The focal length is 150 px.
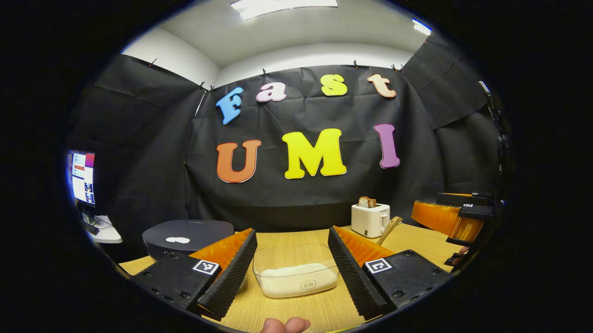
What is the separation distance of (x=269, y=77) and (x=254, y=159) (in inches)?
30.20

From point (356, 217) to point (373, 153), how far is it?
0.39 metres

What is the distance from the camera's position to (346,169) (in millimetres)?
742

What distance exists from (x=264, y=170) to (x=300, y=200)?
0.28 metres

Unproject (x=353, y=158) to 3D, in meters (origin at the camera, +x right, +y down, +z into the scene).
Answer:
(0.308, -0.056, 0.743)

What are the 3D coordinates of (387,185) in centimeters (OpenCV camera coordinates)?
(50.5, 10.9, 69.3)

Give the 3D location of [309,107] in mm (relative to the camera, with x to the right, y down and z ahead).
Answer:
(86, -422, 829)

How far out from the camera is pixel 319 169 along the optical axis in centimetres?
76.5

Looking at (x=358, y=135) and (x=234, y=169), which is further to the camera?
(x=234, y=169)

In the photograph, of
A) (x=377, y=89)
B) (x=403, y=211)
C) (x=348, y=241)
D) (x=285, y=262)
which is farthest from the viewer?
(x=377, y=89)

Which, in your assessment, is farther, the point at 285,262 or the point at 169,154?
the point at 169,154

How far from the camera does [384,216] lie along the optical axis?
1.510 ft

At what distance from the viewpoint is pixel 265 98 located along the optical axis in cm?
91.0

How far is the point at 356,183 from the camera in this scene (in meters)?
0.72

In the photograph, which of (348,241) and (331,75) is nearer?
(348,241)

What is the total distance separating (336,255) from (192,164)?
3.519 feet

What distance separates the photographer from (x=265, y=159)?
0.83 m

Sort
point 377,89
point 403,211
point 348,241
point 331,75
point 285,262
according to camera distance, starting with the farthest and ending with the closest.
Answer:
point 331,75
point 377,89
point 403,211
point 285,262
point 348,241

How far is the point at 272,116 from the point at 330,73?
0.57 m

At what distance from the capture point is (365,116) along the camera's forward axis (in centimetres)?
75.1

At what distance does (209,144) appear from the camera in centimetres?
92.3

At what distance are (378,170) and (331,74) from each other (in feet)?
2.66

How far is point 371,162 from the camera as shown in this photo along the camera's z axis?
0.71 meters
